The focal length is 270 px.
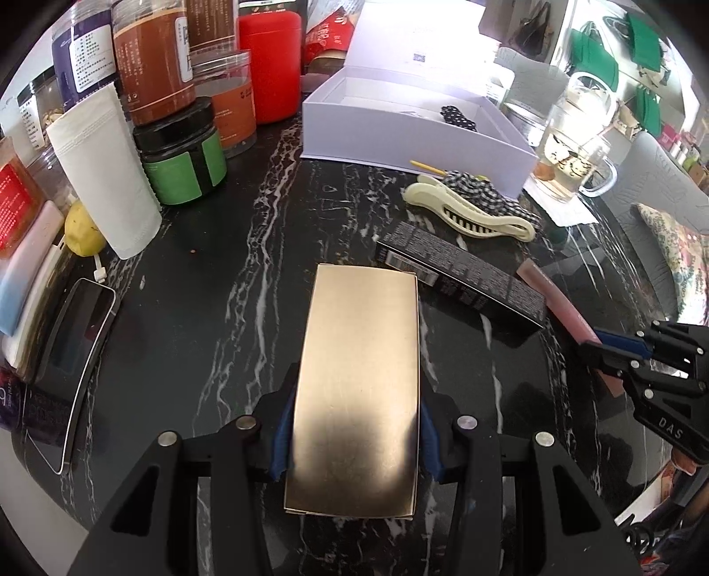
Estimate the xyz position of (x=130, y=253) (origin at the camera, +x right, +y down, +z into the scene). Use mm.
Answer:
(-172, -36, 156)

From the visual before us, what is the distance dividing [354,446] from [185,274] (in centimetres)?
14.9

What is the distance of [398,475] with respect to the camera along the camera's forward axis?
0.252 feet

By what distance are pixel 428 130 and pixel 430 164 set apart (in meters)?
0.035

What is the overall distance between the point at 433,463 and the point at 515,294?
0.118m

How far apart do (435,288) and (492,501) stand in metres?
0.130

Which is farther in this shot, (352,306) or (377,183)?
(377,183)

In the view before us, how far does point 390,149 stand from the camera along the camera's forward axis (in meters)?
0.214

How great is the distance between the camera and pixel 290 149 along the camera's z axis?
0.241 m

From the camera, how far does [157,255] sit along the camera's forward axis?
0.161 m

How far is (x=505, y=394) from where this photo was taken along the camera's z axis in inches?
5.16

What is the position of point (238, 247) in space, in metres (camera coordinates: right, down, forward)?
(-0.077, -0.035, 0.169)

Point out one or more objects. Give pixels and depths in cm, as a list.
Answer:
- gold box (359,367): 9.5 cm

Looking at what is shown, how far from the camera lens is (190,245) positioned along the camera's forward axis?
16.8 centimetres

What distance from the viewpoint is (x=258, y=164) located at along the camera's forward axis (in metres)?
0.224

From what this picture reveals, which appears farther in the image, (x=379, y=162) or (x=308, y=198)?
(x=379, y=162)

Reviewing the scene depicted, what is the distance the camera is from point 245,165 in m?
0.223

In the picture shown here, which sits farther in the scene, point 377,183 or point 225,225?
point 377,183
